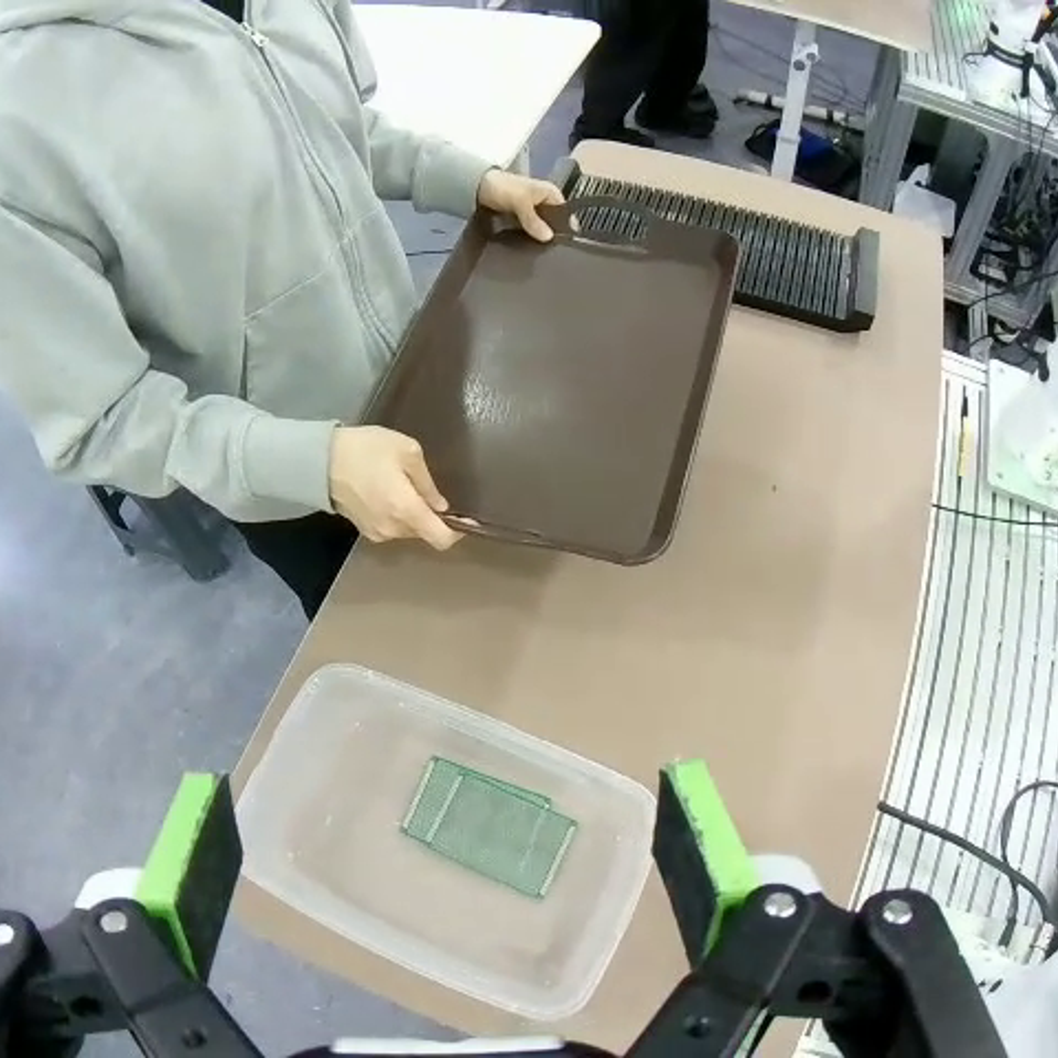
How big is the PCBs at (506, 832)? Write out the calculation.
True size ≈ 15.0 cm
Endpoints: (416, 792), (565, 859)
Size in the image = √((565 − 416)² + (859 − 792)²) = 163 px
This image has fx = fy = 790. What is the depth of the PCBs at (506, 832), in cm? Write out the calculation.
Depth = focal length × true size / size in the image = 790 × 15.0 / 163 = 72.7 cm
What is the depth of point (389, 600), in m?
0.810
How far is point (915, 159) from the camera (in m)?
1.951
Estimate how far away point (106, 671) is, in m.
1.787
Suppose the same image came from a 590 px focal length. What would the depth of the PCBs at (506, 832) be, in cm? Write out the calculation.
Depth = focal length × true size / size in the image = 590 × 15.0 / 163 = 54.3 cm
